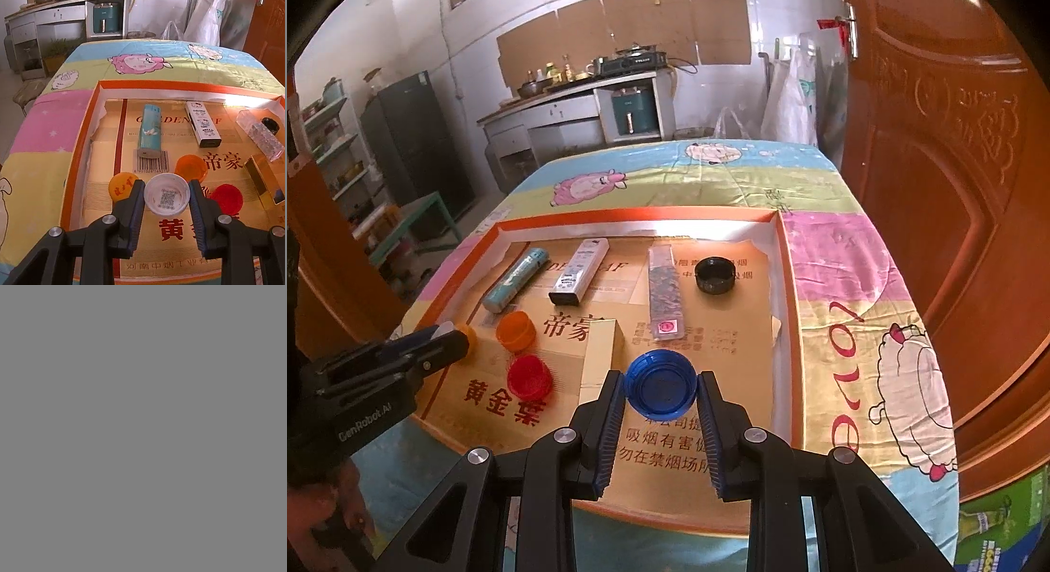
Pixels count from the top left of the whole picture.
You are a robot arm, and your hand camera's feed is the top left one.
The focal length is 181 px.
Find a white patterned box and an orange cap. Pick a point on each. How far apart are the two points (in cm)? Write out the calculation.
White patterned box: pixel (202, 124), depth ~ 21.0 cm
Orange cap: pixel (191, 167), depth ~ 16.8 cm
Offset in the image plane ~ 4.8 cm
Depth offset = 21.0 - 16.8 = 4.2 cm
Distance = sqrt(offset in the image plane**2 + depth offset**2) = sqrt(4.8**2 + 4.2**2) = 6.4 cm
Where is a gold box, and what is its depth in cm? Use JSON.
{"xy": [263, 183], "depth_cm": 16.0}
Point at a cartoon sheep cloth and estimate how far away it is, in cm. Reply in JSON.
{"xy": [140, 62], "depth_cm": 34.9}
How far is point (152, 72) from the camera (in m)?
0.32
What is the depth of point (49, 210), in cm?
13.2
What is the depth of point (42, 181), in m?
0.15
